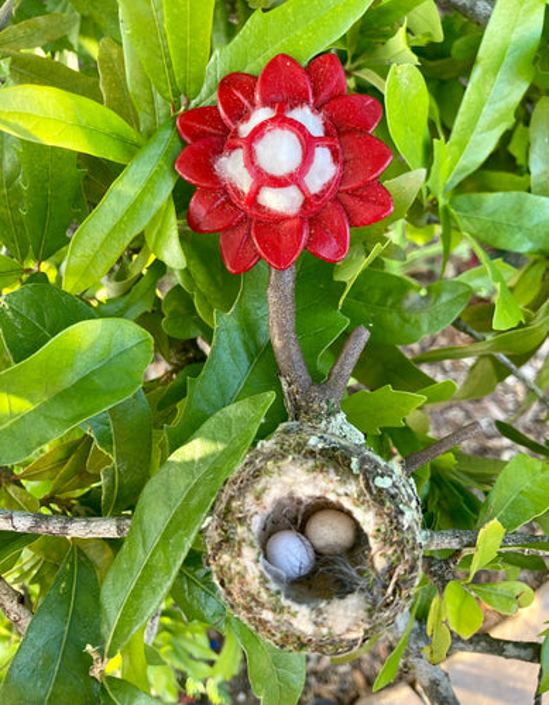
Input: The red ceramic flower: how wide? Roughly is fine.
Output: 4 cm
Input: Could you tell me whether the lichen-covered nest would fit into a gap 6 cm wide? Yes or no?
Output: yes
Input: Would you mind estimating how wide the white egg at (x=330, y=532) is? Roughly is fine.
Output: 1 cm
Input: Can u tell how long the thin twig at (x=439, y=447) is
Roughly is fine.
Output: 2 cm
